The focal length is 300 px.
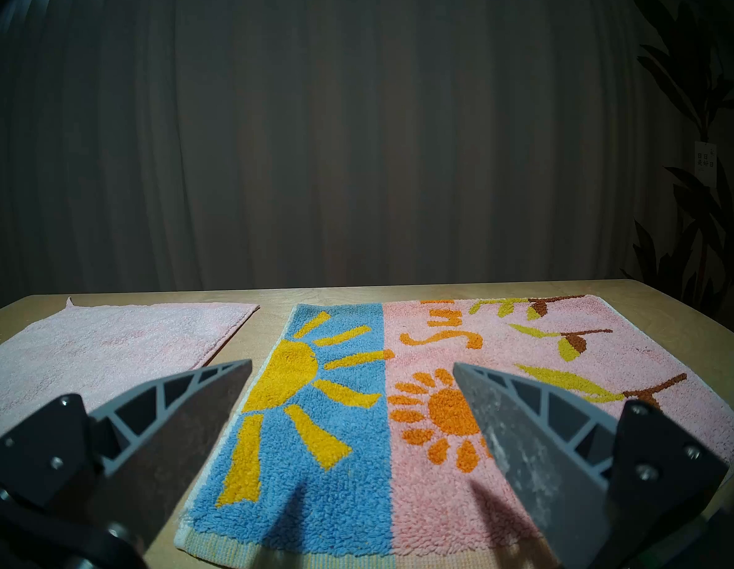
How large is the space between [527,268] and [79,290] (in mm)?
1746

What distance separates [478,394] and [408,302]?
0.895 ft

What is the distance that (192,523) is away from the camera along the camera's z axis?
0.398ft

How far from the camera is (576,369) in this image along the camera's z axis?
0.231 meters

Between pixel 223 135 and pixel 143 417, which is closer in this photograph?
pixel 143 417

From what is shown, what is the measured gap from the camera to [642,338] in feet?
0.872

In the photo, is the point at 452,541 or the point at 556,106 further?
the point at 556,106

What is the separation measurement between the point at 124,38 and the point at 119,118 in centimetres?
30.2

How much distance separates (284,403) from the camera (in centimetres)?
20.5

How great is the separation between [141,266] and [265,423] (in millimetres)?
1160

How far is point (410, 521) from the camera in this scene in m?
0.128

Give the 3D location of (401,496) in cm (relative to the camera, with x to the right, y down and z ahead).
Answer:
(1.8, 10.4, 14.0)

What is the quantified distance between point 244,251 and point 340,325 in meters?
0.828

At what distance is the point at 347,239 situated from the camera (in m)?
0.996

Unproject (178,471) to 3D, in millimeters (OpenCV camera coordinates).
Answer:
(-47, 48, 67)

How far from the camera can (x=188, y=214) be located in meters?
0.995

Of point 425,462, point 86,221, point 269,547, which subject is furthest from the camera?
point 86,221

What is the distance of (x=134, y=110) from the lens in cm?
86.0

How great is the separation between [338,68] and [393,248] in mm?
577

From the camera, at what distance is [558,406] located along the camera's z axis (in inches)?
2.90

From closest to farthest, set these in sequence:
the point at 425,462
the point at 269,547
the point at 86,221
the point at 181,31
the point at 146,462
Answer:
the point at 146,462
the point at 269,547
the point at 425,462
the point at 181,31
the point at 86,221

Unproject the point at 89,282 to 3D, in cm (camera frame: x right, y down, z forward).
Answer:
(-113.9, -0.3, 105.1)

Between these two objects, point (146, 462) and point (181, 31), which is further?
point (181, 31)
